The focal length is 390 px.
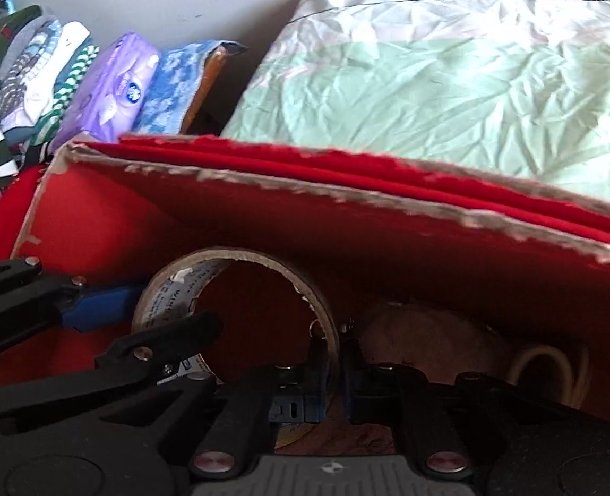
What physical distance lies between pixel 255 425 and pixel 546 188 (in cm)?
7.3

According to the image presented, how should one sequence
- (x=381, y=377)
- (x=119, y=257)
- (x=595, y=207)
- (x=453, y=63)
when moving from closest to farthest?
(x=595, y=207) < (x=381, y=377) < (x=119, y=257) < (x=453, y=63)

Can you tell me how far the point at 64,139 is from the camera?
38.4cm

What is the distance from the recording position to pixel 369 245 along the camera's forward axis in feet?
0.376

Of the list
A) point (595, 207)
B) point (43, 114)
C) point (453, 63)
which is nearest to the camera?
point (595, 207)

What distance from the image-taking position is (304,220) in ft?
0.378

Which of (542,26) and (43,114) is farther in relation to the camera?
(43,114)

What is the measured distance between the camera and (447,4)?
0.263m

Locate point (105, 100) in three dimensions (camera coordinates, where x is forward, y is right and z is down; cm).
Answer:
(37.9, -22.4, -16.3)

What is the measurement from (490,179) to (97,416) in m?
0.093

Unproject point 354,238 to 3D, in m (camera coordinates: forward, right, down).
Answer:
(0.114, 0.014, -0.003)

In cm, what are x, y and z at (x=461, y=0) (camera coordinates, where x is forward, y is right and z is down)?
(25.8, 12.3, -20.3)

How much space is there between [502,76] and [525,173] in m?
0.079

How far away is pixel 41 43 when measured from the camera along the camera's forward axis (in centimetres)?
41.5

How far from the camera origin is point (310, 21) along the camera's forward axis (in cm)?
32.3

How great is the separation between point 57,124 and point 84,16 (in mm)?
261

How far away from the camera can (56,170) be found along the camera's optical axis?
16.8cm

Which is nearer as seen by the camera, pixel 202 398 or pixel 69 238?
pixel 202 398

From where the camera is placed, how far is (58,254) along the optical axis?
0.178 meters

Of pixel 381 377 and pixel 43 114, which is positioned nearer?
pixel 381 377

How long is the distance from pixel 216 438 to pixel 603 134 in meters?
0.245

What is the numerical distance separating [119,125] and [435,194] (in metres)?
0.418

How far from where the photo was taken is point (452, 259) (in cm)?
9.7
